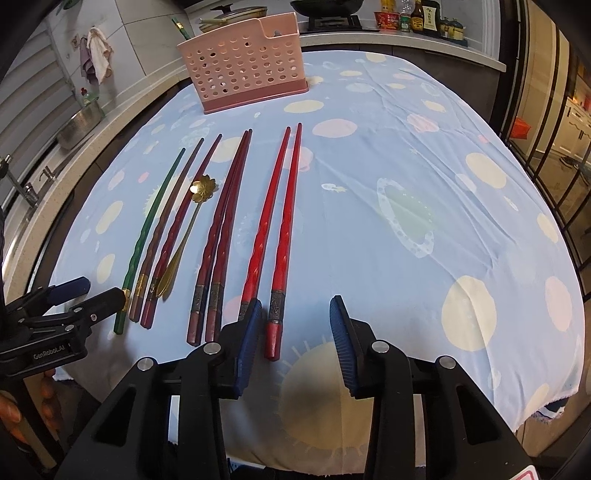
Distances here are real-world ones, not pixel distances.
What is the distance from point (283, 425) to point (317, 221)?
130 millimetres

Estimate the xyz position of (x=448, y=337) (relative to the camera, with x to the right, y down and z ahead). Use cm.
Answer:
(8.5, 5.0, 10.1)

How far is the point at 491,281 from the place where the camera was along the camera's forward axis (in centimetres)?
11.0

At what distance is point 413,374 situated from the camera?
64mm

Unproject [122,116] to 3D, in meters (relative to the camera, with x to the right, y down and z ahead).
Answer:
(-0.482, -0.363, 0.409)

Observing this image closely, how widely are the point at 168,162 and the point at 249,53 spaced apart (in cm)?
20.0

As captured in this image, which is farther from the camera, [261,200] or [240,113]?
[240,113]

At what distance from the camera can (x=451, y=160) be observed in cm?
17.4

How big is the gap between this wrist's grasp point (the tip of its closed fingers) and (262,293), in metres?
0.025

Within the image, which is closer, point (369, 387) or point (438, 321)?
point (369, 387)

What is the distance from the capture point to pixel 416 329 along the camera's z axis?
10.8 cm

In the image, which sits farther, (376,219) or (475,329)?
(376,219)

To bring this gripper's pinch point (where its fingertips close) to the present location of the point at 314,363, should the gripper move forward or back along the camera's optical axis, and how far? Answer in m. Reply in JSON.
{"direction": "back", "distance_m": 0.020}

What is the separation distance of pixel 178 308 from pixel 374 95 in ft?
1.148

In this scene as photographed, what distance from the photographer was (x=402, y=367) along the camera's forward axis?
6.3 cm

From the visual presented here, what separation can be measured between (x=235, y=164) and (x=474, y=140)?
27.9cm

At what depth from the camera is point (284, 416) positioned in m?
0.095

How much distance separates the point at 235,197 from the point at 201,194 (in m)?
0.036

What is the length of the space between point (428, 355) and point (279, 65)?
1.258ft

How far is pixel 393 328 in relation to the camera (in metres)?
0.111

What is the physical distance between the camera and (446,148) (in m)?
0.185

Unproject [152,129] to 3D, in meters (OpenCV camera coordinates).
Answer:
(-0.302, -0.249, 0.361)

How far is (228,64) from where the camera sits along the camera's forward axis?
0.253 m

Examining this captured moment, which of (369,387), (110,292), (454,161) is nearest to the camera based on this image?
(369,387)

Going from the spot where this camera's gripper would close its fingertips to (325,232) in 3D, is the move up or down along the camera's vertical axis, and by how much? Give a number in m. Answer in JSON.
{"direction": "up", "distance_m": 0.047}

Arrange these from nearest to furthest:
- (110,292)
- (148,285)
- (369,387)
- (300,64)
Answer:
(369,387), (110,292), (148,285), (300,64)

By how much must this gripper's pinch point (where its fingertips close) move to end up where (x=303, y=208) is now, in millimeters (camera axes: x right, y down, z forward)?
(3, -65, 38)
